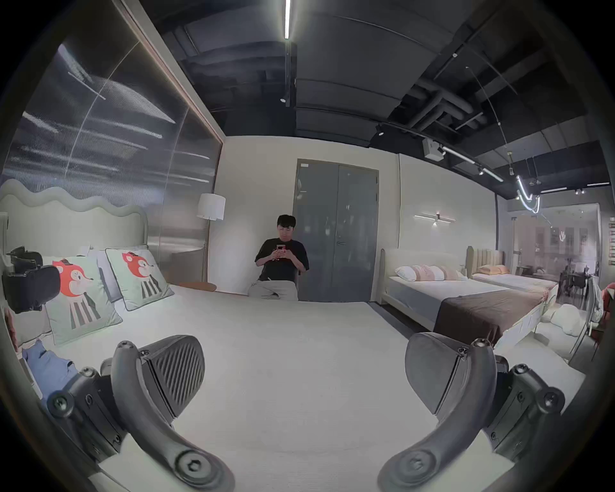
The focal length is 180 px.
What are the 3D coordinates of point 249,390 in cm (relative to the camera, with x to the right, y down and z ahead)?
(-17.2, 42.6, 41.2)

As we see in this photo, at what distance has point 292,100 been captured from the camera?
1960mm

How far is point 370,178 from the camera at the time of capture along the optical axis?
2.98 metres

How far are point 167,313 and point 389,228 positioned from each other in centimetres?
324.8

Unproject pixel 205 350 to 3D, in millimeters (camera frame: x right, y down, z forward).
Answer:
(-399, 402, 565)

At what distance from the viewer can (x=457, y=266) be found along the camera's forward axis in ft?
9.45

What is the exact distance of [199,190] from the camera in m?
2.35

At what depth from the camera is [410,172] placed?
3.01 meters

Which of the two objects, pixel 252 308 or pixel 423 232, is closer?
pixel 252 308

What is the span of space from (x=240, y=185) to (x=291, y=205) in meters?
0.93

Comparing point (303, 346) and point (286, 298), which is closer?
point (303, 346)

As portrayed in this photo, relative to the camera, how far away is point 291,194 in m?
2.88

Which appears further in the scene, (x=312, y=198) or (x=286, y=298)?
(x=312, y=198)

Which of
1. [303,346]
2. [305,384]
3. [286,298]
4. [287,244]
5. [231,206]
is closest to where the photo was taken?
[305,384]

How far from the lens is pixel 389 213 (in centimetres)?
301.2

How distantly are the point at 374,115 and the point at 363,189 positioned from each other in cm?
127.5

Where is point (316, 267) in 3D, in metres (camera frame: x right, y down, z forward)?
(0.145, 0.329, 2.969)

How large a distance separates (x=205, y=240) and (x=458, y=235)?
4974mm

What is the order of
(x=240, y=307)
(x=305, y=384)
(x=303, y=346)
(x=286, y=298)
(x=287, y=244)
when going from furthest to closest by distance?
(x=287, y=244)
(x=286, y=298)
(x=240, y=307)
(x=303, y=346)
(x=305, y=384)

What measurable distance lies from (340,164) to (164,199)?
2727 mm

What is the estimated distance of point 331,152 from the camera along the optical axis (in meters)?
2.92

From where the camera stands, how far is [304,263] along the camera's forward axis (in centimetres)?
195.0

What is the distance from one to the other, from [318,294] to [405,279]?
143.5 centimetres
